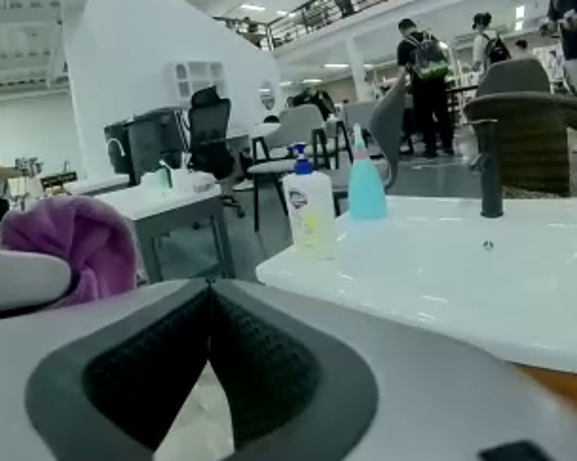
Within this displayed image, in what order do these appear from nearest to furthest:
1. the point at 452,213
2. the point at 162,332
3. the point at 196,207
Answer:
the point at 162,332, the point at 452,213, the point at 196,207

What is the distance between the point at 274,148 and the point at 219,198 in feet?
3.030

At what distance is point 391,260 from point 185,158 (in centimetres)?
107.0

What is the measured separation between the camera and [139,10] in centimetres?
247.5

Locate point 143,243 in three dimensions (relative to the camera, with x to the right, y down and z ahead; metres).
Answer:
(-0.502, 0.068, 0.943)

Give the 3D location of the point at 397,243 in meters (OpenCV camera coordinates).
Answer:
(0.191, 0.028, 0.523)

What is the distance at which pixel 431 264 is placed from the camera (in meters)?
0.446

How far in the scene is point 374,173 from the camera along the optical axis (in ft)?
2.000

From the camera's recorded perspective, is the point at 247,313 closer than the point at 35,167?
Yes

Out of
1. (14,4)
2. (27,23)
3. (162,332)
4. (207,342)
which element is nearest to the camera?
(162,332)

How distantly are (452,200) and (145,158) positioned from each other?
8.084 ft

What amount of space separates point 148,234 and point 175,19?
3657 millimetres

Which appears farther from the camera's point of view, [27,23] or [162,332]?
[27,23]

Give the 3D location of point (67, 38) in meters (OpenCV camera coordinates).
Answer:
(-2.149, -1.804, 1.819)

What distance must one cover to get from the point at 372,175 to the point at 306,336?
572mm

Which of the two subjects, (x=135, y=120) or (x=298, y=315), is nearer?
(x=298, y=315)

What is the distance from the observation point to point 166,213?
3.251 feet

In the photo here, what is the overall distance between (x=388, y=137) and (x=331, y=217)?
60.1 cm

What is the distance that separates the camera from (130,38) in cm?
244.4

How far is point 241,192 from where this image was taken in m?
2.959

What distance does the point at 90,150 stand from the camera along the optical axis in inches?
89.48

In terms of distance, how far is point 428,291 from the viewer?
0.389 metres

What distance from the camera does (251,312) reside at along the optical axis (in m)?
0.092
